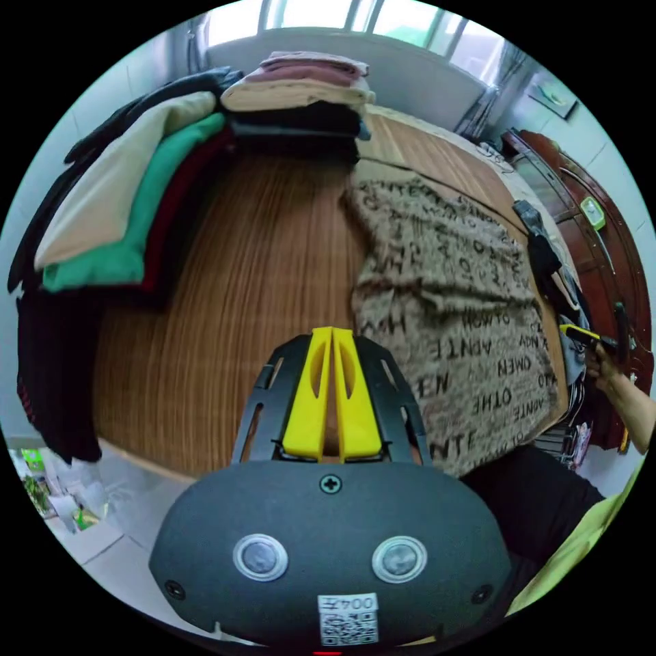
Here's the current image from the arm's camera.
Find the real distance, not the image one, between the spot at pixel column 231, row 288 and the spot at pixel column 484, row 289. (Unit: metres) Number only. 0.441
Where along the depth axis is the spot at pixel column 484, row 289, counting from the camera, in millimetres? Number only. 296
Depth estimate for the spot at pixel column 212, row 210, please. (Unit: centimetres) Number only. 27.8
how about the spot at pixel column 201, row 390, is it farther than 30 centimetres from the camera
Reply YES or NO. NO.
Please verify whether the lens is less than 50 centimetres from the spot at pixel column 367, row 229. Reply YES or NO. YES.
